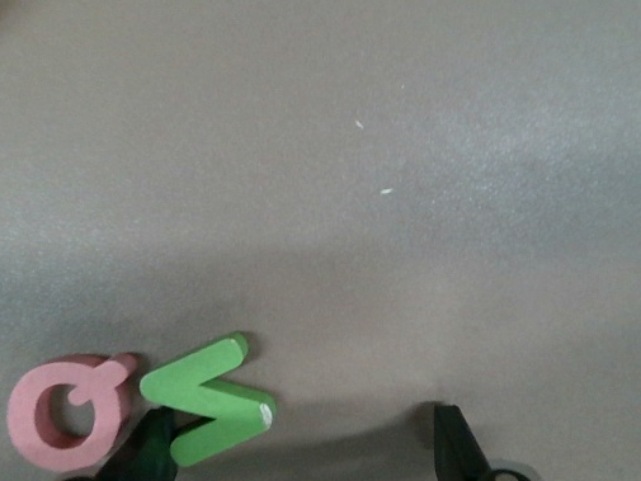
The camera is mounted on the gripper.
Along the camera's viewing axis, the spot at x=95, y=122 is 151mm out.
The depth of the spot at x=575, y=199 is 149mm.
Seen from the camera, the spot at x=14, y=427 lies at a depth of 144mm.
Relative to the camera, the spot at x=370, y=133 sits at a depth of 150mm.
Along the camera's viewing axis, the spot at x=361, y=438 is 151mm out.
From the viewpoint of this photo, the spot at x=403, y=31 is 150mm away.
